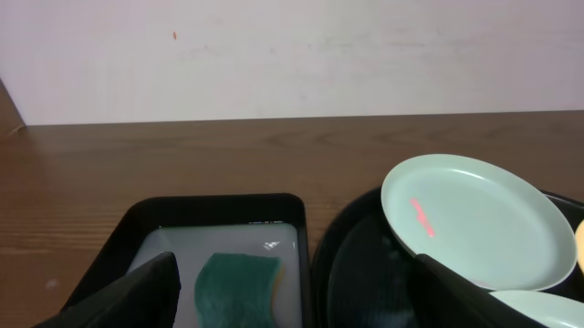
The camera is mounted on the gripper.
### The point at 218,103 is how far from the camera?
Roughly 579mm.

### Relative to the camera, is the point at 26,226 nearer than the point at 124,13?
yes

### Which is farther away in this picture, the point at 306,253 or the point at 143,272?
The point at 306,253 lies farther out.

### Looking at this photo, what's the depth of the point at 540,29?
Depth: 518mm.

